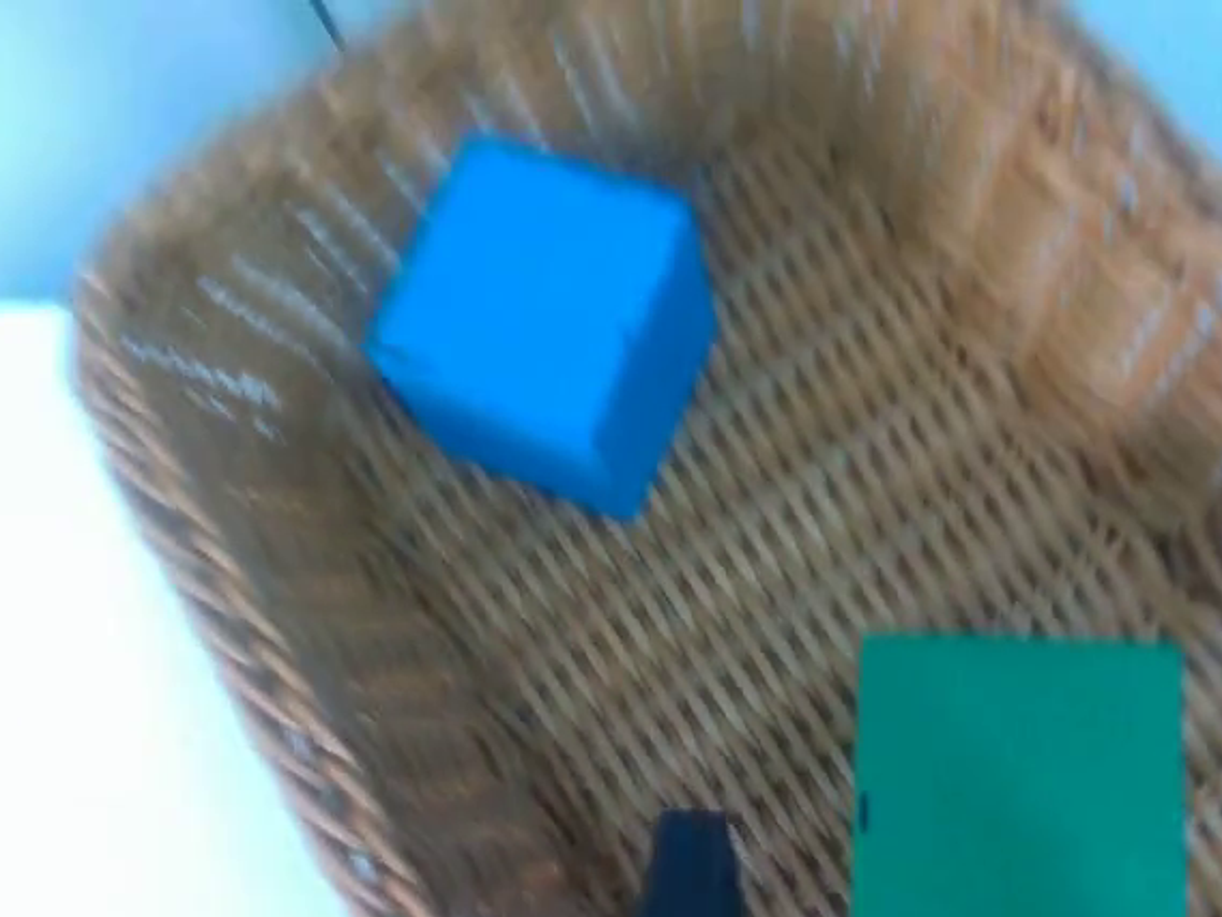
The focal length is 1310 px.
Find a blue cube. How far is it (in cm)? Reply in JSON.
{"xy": [542, 323], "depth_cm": 25.0}
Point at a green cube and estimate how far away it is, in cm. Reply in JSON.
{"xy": [1019, 793], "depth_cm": 21.0}
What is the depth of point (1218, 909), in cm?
24.6
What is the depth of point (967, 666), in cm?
21.7
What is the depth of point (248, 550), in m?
0.255
